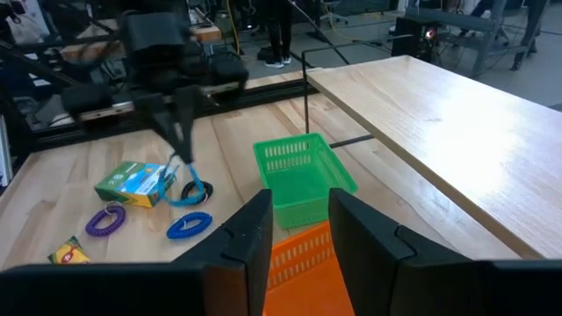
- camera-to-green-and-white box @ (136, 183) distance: 17.3 in
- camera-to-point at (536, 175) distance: 8.9 in
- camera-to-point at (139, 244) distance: 14.8 in
